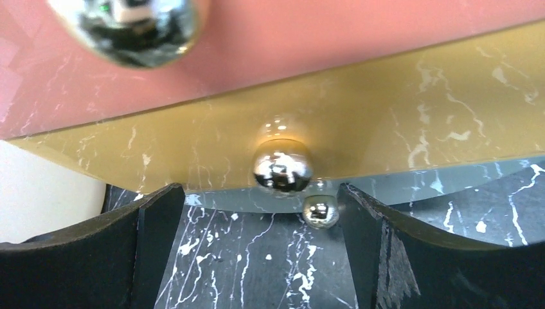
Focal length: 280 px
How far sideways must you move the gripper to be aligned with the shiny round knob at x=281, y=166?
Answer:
Roughly 1.0 cm right for the shiny round knob at x=281, y=166.
